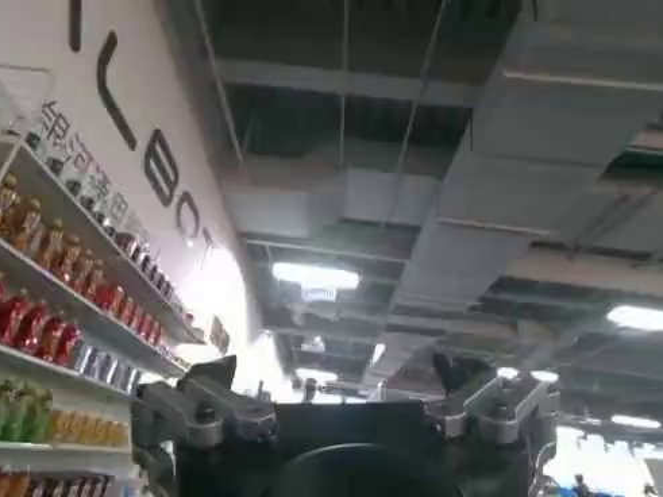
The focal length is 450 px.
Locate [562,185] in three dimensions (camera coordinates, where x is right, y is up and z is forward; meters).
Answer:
(1.874, 0.508, 3.687)

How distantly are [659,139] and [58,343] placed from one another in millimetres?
4460

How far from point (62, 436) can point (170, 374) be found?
5.426 feet

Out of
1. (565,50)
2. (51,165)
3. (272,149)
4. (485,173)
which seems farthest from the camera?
(272,149)

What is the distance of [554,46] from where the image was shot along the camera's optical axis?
259.7 centimetres

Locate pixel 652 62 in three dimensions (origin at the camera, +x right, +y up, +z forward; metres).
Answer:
(1.834, 1.058, 2.609)

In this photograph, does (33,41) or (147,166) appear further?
(147,166)

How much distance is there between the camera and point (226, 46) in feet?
12.163

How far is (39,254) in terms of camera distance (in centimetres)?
176.1

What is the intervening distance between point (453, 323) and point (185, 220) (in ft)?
16.619

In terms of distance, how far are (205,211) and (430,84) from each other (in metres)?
2.547

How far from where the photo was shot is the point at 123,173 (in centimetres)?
283.5

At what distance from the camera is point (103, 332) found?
8.148ft

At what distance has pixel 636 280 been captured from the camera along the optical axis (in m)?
5.648

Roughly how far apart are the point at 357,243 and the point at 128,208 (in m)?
3.492

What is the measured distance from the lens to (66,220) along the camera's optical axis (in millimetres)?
1953

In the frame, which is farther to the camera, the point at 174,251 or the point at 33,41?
the point at 174,251

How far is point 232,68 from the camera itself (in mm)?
3723

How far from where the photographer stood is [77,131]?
2.281 m

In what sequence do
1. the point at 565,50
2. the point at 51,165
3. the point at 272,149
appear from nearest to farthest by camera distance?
the point at 51,165, the point at 565,50, the point at 272,149

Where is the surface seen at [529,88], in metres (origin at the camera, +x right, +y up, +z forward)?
(1.250, 1.007, 2.865)

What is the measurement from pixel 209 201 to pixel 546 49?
337.4cm

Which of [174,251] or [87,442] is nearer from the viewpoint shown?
[87,442]
